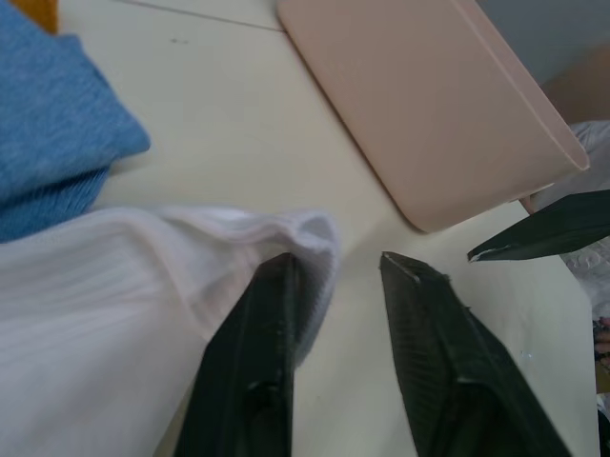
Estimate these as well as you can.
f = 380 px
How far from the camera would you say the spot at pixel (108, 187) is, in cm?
12.8 centimeters.
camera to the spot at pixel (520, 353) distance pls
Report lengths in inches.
Depth: 10.9 inches.
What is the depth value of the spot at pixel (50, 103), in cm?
Roughly 10.9 centimeters from the viewpoint.
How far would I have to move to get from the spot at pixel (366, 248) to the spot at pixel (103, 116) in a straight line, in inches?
Around 5.7 inches.
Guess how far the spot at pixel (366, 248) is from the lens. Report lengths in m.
Maybe 0.213 meters.
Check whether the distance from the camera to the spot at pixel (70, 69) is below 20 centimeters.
Yes
